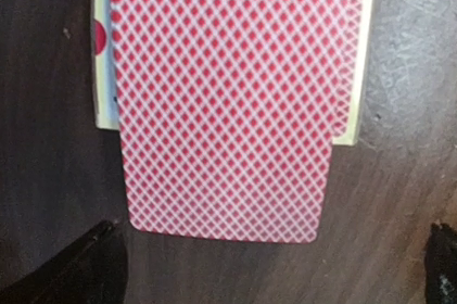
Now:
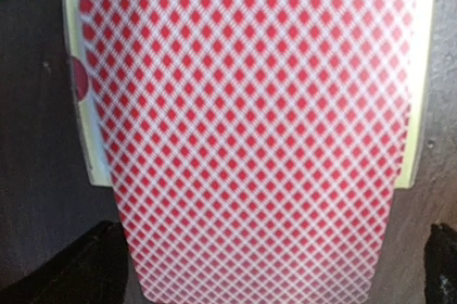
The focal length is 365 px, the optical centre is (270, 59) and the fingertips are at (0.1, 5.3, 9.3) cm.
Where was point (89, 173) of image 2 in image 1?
[96, 117]
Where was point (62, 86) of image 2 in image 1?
[77, 49]
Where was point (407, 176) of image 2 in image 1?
[351, 135]
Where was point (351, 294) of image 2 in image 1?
[301, 230]
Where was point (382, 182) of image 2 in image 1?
[330, 136]
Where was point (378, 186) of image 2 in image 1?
[326, 139]
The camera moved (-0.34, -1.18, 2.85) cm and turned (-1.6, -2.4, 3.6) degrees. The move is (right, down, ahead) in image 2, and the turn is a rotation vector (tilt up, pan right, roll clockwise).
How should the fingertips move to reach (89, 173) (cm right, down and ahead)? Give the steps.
Same point in image 1: (96, 117)
Lens distortion: too large to triangulate
Estimated depth ≈ 9.1 cm
Right of the camera ≈ -5.1 cm
Down from the camera ≈ 3.2 cm
From the fingertips = (right, down, depth) - fingertips = (-5.1, 3.2, 9.1) - (0.1, 5.3, 9.3) = (-5.2, -2.1, -0.2) cm
Between the fingers? no
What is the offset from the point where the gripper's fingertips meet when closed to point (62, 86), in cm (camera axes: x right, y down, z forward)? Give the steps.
Same point in image 1: (77, 49)
Lens distortion: too large to triangulate
Estimated depth ≈ 10.6 cm
Right of the camera ≈ -6.8 cm
Down from the camera ≈ 0.9 cm
From the fingertips = (right, down, depth) - fingertips = (-6.8, 0.9, 10.6) - (0.1, 5.3, 9.3) = (-6.9, -4.4, 1.3) cm
Between the fingers? no
